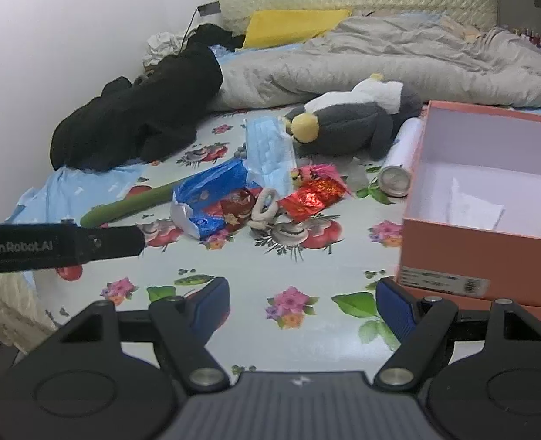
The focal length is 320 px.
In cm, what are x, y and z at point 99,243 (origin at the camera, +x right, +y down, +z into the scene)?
(-9.1, 1.3, 15.5)

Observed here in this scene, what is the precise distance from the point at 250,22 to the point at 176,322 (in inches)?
84.65

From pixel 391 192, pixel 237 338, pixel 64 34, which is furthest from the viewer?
pixel 64 34

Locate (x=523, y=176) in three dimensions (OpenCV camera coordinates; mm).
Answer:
(462, -76, 457)

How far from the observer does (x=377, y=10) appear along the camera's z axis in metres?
1.649

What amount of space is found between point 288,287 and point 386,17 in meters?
1.243

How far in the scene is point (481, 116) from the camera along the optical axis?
45.6 centimetres

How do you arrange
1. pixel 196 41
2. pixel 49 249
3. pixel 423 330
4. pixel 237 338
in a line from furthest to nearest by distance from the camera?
pixel 196 41, pixel 237 338, pixel 49 249, pixel 423 330

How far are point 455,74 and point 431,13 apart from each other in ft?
2.197

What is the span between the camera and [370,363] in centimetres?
29.7

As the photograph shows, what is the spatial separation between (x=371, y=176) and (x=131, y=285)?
44.2 cm

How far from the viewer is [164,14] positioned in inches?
76.56

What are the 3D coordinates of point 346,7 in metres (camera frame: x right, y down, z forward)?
(0.459, -1.357, 1.699)

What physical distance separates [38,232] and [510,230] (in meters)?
0.525

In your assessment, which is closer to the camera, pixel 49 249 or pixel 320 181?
pixel 49 249

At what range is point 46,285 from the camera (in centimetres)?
36.4

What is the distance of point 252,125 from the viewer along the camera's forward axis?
0.604 metres

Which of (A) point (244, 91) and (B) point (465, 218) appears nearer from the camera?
(B) point (465, 218)

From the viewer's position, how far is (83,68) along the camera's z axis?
55.62 inches

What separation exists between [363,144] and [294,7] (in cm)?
171.0

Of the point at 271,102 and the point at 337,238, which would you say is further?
the point at 271,102

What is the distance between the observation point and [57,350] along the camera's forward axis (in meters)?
0.060

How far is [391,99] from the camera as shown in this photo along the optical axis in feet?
1.908
